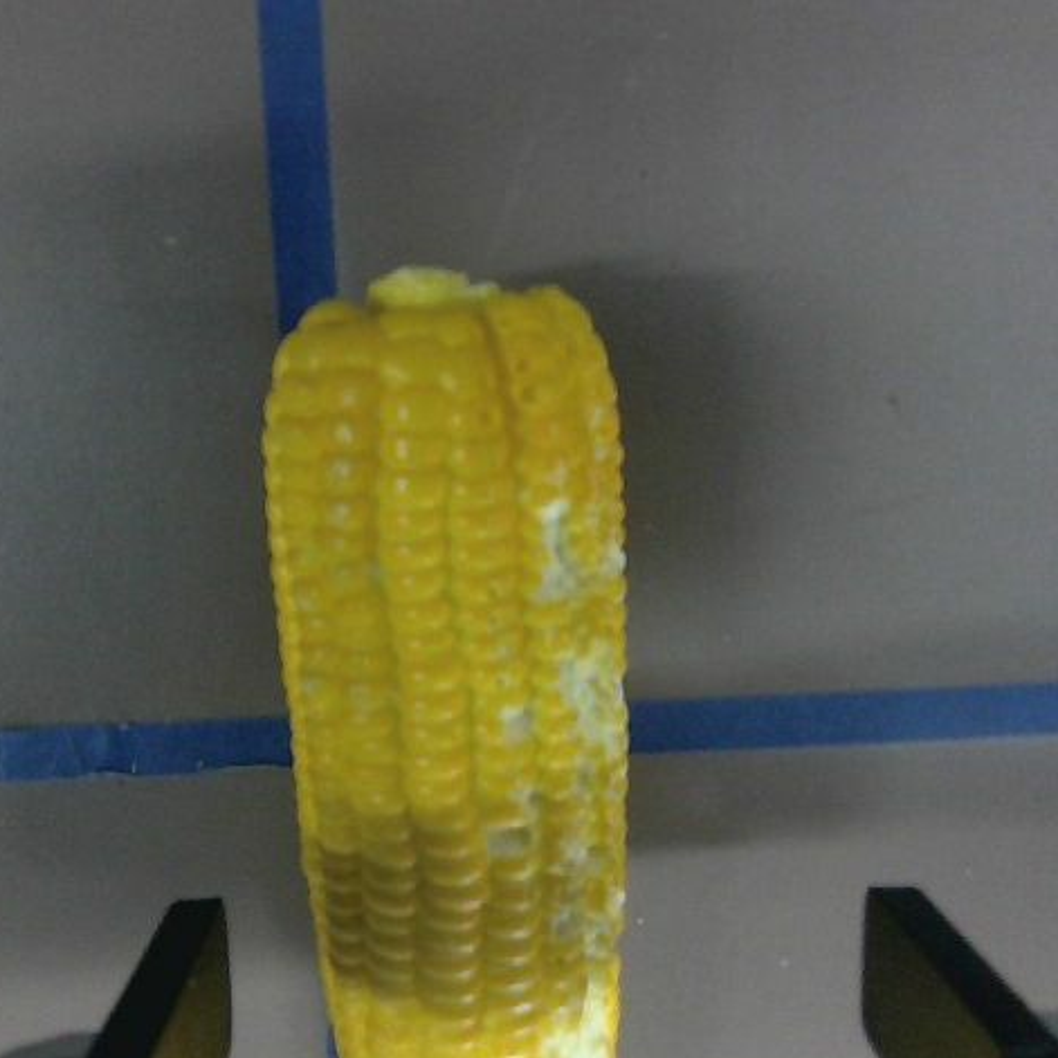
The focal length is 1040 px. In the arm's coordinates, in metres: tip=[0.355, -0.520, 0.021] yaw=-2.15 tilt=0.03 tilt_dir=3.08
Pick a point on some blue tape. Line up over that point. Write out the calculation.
Blue tape: pixel (304, 192)
Going straight down, the gripper lands at: (538, 916)
Error right in the picture ~ -0.034 m
Error up in the picture ~ 0.113 m
Picture right, in the arm's axes = (cos(yaw), sin(yaw)) = (cos(-2.15), sin(-2.15)) = (-0.547, -0.837)
Picture up, in the arm's axes = (-sin(yaw), cos(yaw)) = (0.837, -0.547)
Move = error right * picture right + error up * picture up = -0.034 * (-0.547, -0.837) + 0.113 * (0.837, -0.547) = (0.113, -0.033) m
Target = tip + move = (0.355, -0.520) + (0.113, -0.033) = (0.468, -0.553) m
Distance to move = sqrt(0.113**2 + (-0.033)**2) = 0.118 m
Lined up to begin with (within 0.02 m)? 0.118 >= 0.02, so no
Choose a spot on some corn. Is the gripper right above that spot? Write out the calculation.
Corn: pixel (443, 439)
Going straight down, the gripper lands at: (538, 916)
Error right in the picture ~ -0.013 m
Error up in the picture ~ 0.074 m
Picture right, in the arm's axes = (cos(yaw), sin(yaw)) = (cos(-2.15), sin(-2.15)) = (-0.547, -0.837)
Picture up, in the arm's axes = (-sin(yaw), cos(yaw)) = (0.837, -0.547)
Move = error right * picture right + error up * picture up = -0.013 * (-0.547, -0.837) + 0.074 * (0.837, -0.547) = (0.069, -0.030) m
Target = tip + move = (0.355, -0.520) + (0.069, -0.030) = (0.424, -0.550) m
Distance to move = sqrt(0.069**2 + (-0.030)**2) = 0.075 m
Lined up (within 0.02 m)? 0.075 >= 0.02, so no
